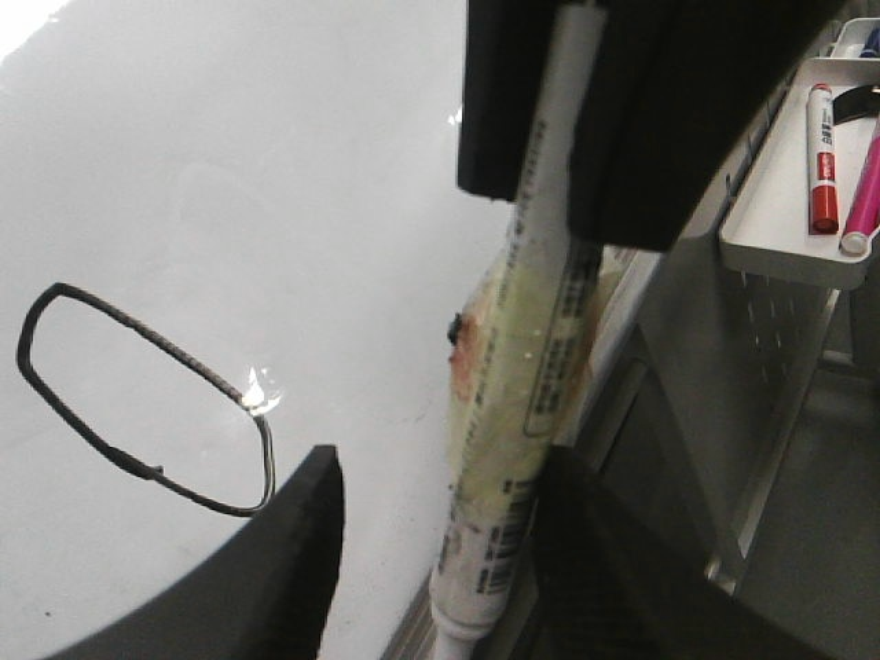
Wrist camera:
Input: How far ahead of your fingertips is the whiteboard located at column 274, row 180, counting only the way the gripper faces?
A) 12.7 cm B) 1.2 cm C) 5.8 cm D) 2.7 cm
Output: A)
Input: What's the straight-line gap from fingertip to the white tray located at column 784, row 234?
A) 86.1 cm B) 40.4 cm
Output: B)
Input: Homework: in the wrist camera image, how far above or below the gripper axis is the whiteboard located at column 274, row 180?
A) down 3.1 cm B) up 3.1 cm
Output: B)
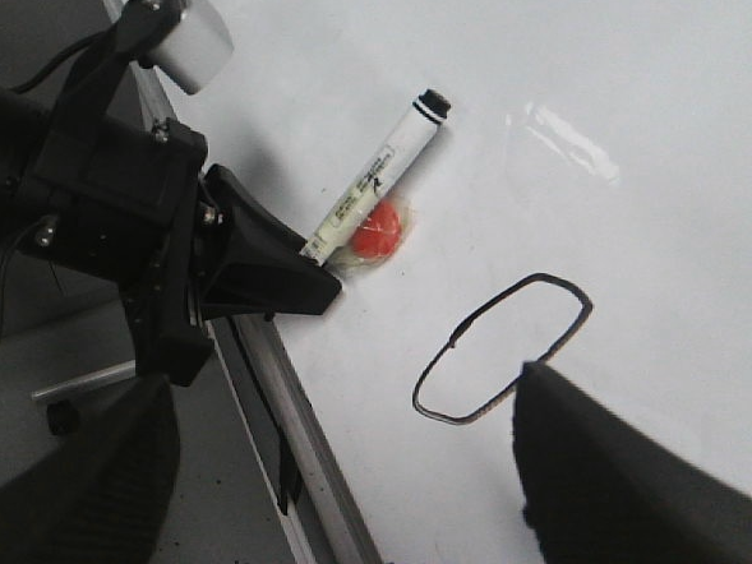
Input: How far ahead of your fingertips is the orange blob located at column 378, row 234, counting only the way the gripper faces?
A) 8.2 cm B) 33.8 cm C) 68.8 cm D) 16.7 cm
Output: D)
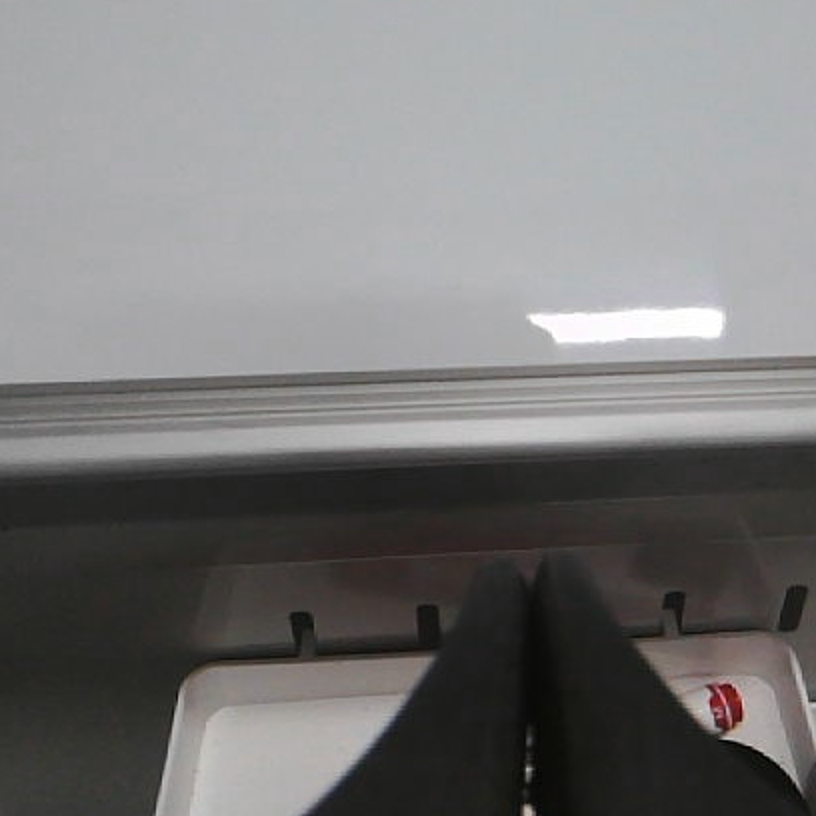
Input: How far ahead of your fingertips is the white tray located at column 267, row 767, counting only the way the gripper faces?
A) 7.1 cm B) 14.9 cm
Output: B)
